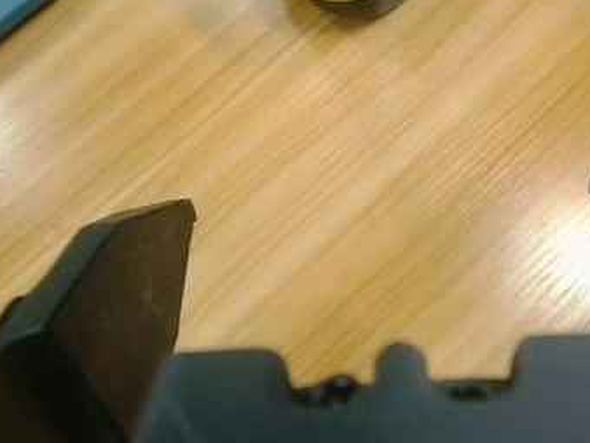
1. Is the gap between the camera and the spot at pixel (48, 13) smaller than 73 cm? Answer in JSON.
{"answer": true}
2. What's the spatial distance between the spot at pixel (208, 164) and the spot at pixel (144, 185)? Use centimetres. Answer in JSON.
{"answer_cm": 3.5}
3. Please compute the straight-line distance between the spot at pixel (224, 70) and the spot at pixel (84, 56). Use centimetres. Answer in JSON.
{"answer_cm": 7.9}
